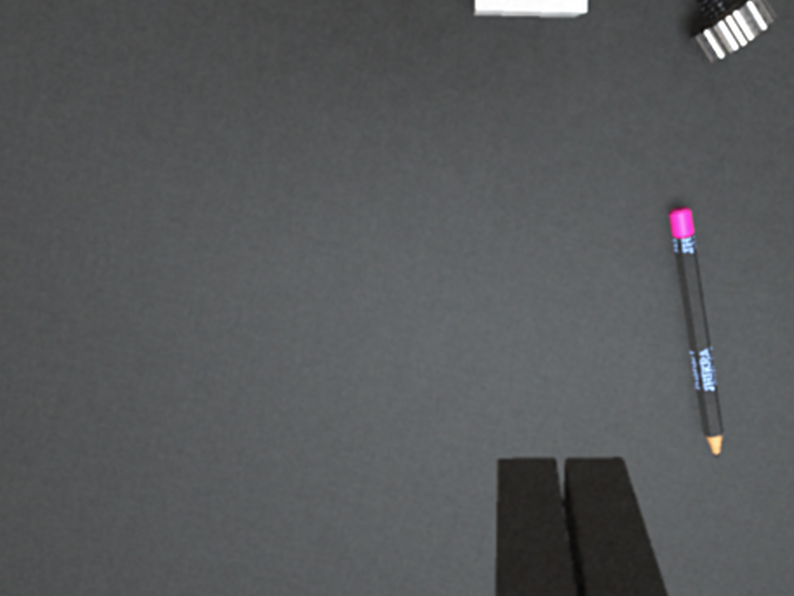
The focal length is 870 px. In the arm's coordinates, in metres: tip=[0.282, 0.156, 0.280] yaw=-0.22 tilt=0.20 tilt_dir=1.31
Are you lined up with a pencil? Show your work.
Pencil: at (697, 325)
Going straight down, the gripper lands at: (490, 194)
Offset right in the image ≈ 0.082 m
Offset up in the image ≈ -0.052 m
Image right, in the arm's axes = (cos(yaw), sin(yaw)) = (cos(-0.22), sin(-0.22)) = (0.976, -0.218)
Image up, in the arm's axes = (-sin(yaw), cos(yaw)) = (0.218, 0.976)
Move = offset right · image right + offset up · image up = 0.082 · (0.976, -0.218) + (-0.052) · (0.218, 0.976) = (0.069, -0.069) m
Goal = tip + move = (0.282, 0.156) + (0.069, -0.069) = (0.351, 0.087) m
Distance to move = √(0.069² + (-0.069)²) = 0.098 m
Lined up (within 0.02 m)? 0.098 ≥ 0.02, so no
